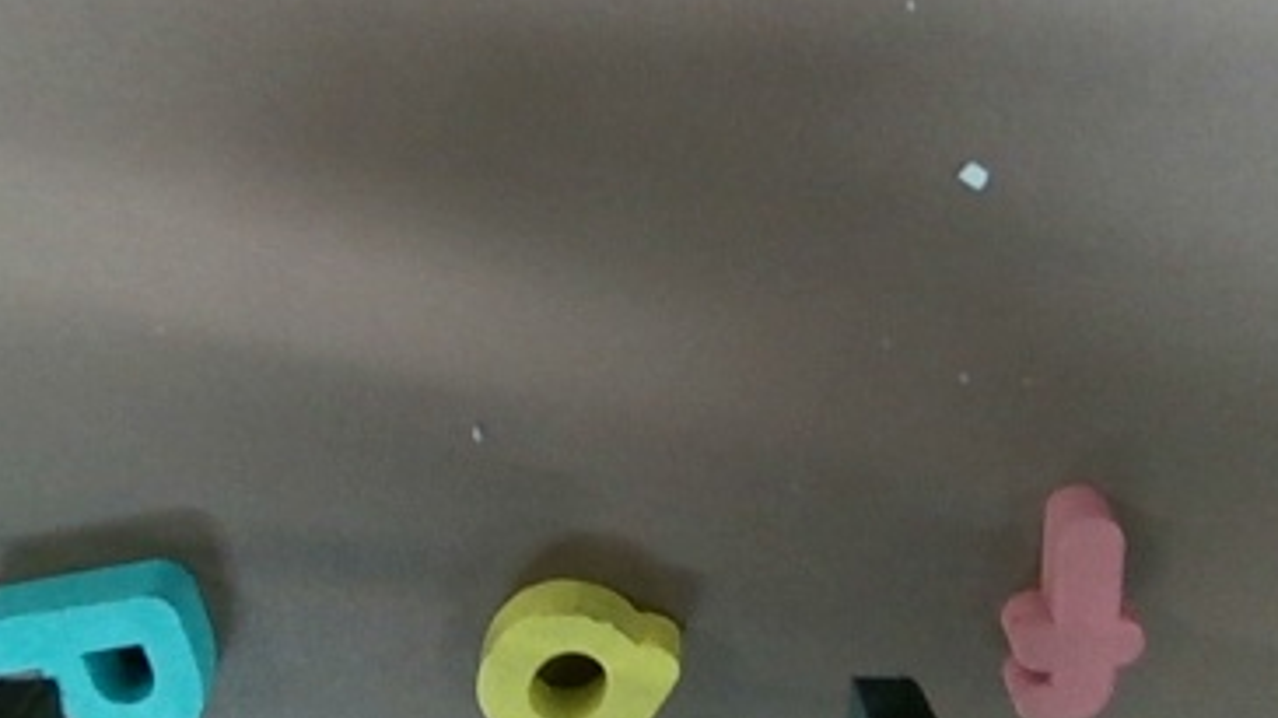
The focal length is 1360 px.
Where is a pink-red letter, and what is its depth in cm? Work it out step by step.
Pixel: (1066, 614)
Edge pixels: (1002, 611), (1128, 604)
Size in pixels = √((1128 - 1002)² + (611 - 604)²) = 126 px
Actual size ≈ 1.6 cm
Distance = focal length × actual size / size in pixels = 1360 × 1.6 / 126 = 17.3 cm
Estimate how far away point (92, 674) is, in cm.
18.8
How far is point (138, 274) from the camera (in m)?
0.18
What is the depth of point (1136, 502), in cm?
18.5
